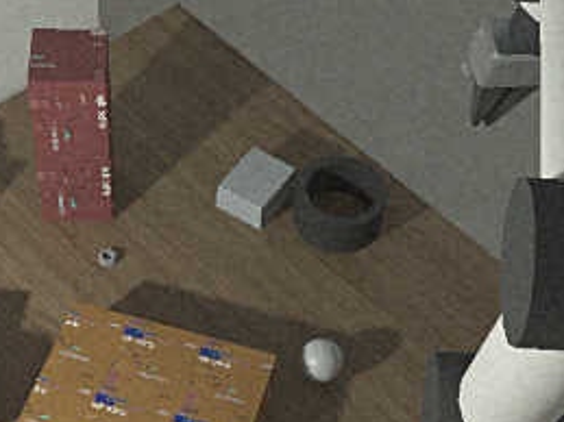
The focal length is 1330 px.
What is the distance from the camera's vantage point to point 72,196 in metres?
1.414

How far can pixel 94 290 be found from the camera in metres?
1.393

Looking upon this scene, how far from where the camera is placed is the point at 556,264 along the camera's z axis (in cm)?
74.9

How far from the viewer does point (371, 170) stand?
145.2 cm

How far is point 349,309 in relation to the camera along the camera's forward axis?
1.395m
